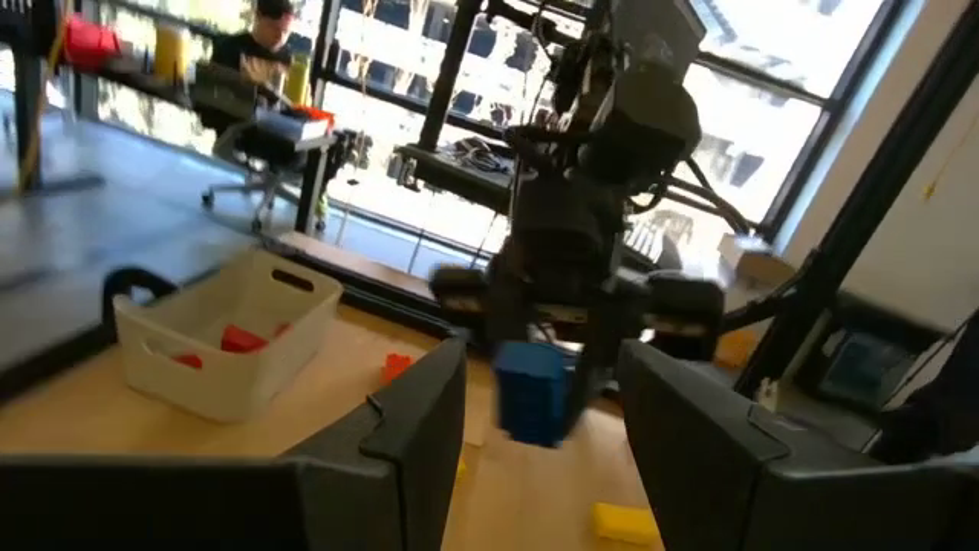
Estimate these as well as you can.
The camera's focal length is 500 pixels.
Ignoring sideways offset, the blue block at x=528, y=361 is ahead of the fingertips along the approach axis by 13 centimetres.
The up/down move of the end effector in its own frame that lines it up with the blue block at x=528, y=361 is 7 centimetres down.
